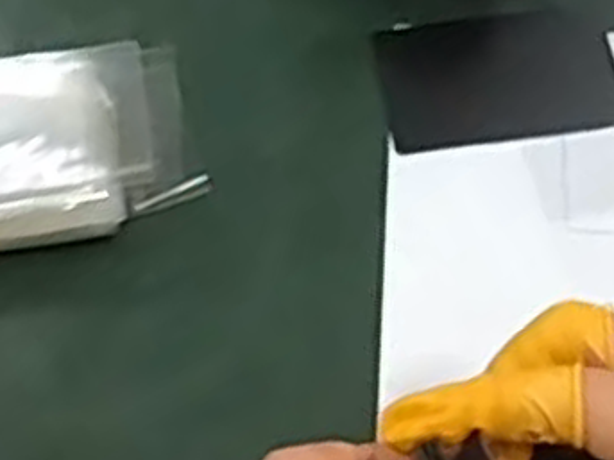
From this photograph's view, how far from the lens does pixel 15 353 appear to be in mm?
402

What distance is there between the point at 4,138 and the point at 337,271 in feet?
0.385

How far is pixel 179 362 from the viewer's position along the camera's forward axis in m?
0.404

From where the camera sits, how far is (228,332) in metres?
0.411

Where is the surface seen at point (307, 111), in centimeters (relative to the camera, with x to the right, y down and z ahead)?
(0.0, -4.1, 44.6)

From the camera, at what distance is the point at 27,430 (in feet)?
1.283

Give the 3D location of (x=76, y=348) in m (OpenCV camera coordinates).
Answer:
(-0.074, 0.038, 0.404)

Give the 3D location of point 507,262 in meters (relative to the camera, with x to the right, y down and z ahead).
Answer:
(0.067, 0.011, 0.418)

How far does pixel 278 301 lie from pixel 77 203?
7.2 centimetres

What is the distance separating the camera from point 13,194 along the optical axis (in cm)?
40.8

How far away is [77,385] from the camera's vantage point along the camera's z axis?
39.8 centimetres

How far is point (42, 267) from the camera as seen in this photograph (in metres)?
0.417

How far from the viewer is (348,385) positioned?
1.312 ft

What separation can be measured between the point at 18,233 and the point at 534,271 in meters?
0.170

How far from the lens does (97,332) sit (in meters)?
0.408

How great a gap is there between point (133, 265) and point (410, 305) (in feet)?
0.307

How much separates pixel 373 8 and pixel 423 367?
0.467ft
